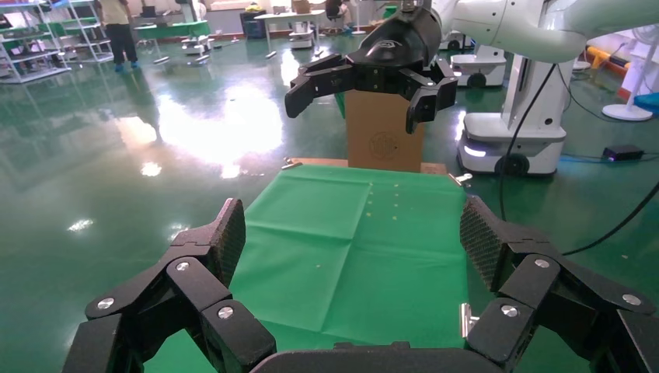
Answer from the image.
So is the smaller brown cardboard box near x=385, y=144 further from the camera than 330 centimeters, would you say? No
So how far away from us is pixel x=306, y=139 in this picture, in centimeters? 302.0 centimeters
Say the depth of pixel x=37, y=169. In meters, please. 2.694 meters
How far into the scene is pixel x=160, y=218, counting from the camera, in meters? 2.152 meters
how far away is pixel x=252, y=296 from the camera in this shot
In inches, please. 27.4 inches
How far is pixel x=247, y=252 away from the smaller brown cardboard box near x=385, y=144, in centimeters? 111.3 centimeters
